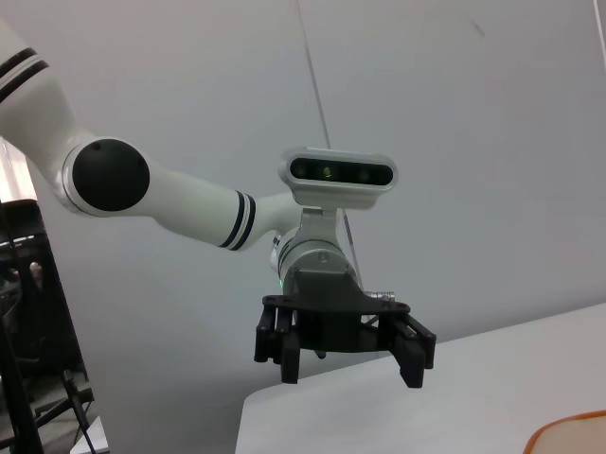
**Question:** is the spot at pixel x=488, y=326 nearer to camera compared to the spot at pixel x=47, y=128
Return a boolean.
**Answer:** False

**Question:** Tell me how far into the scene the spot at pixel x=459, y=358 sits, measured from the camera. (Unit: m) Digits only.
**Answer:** 0.817

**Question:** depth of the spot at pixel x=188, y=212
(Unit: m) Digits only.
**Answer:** 0.518

